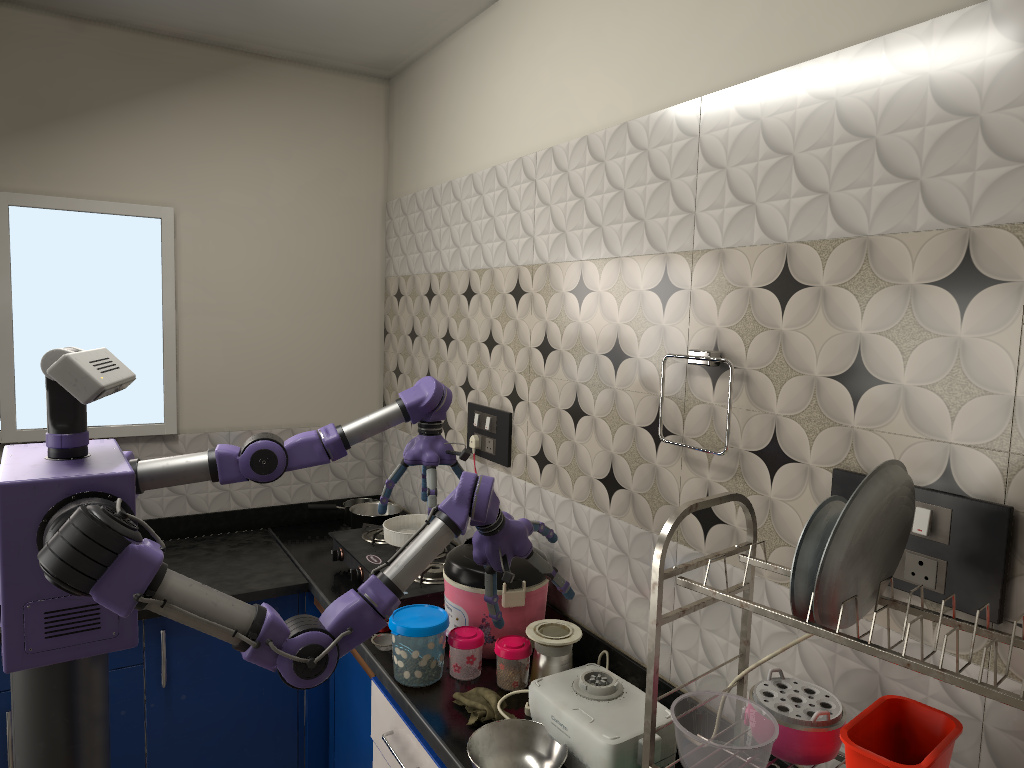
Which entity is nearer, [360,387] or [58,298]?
[58,298]

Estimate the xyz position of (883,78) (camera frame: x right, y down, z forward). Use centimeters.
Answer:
(56.3, -46.3, 108.2)

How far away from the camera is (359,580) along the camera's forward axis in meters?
2.15

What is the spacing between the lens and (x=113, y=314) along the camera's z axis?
7.940 feet

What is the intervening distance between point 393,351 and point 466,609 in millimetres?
1356

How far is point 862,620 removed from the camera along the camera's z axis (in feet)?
3.71

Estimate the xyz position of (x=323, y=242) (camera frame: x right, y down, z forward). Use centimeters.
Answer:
(-73.1, -54.9, 276.9)

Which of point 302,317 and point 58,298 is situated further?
point 302,317

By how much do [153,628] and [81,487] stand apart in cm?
111.6

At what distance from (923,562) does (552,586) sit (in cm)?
103.0

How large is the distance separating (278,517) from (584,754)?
6.037 feet

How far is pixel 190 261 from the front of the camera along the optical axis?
253.8cm

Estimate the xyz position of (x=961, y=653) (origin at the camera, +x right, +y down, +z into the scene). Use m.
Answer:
(0.631, 0.378, 1.003)

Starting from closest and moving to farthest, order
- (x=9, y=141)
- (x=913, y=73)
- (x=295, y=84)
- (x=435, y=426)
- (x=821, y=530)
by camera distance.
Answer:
(x=821, y=530), (x=913, y=73), (x=435, y=426), (x=9, y=141), (x=295, y=84)

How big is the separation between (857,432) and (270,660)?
3.307 feet

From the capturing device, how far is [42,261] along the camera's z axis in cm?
230.4

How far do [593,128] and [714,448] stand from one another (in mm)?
829

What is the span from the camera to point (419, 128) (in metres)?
2.60

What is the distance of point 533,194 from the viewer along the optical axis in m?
1.93

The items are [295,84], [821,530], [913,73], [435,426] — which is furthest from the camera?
[295,84]

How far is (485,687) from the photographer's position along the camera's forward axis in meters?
1.63

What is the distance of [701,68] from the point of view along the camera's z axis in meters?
1.41

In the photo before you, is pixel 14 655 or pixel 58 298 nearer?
pixel 14 655
